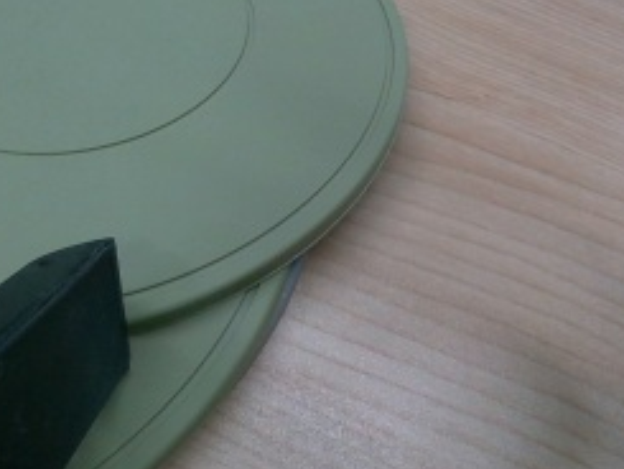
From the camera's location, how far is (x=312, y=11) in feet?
0.48

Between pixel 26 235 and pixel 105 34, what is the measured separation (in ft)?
0.20

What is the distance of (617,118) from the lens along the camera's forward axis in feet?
0.49

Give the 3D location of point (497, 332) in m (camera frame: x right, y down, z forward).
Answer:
(0.040, 0.021, 0.116)

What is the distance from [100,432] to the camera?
0.273 feet

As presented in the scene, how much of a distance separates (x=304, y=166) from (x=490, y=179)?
0.161 ft

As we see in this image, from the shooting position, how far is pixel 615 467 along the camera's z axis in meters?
0.10

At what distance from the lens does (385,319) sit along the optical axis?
0.12 metres

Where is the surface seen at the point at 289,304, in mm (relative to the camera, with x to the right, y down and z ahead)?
(-5, 15, 118)

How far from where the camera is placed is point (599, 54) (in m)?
0.16

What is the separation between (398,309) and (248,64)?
0.225 ft

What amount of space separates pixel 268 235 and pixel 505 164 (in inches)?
2.63

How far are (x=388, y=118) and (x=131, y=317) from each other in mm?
73

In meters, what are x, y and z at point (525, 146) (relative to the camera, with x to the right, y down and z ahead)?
(0.057, -0.023, 0.143)

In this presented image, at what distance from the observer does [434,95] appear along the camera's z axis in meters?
0.15

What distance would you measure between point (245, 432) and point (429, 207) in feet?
0.21

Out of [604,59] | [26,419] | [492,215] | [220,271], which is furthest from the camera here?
[604,59]

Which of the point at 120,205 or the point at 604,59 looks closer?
the point at 120,205

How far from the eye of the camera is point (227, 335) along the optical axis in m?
0.11

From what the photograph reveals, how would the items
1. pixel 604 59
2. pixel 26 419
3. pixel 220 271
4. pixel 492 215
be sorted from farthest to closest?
pixel 604 59, pixel 492 215, pixel 220 271, pixel 26 419

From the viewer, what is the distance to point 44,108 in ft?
0.41

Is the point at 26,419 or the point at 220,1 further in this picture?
the point at 220,1

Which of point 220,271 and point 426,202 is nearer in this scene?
point 220,271
